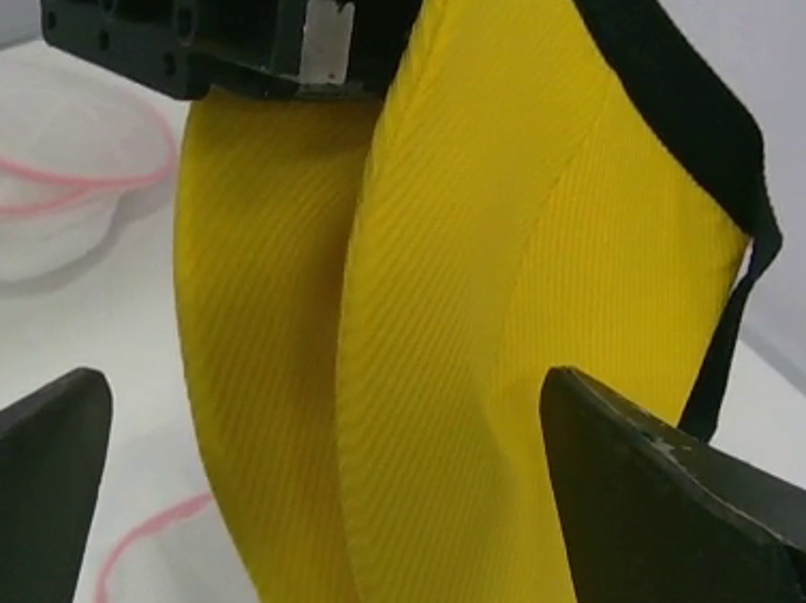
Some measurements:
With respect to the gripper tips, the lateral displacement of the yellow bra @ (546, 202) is 4.3 cm to the right.
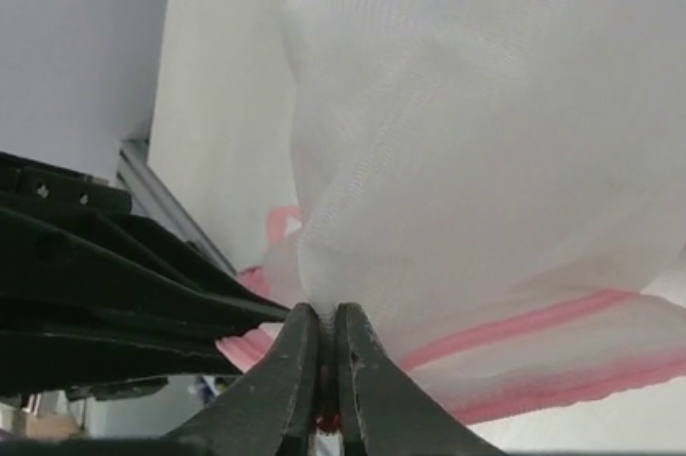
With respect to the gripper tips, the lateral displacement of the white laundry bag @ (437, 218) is 2.7 cm to the right.
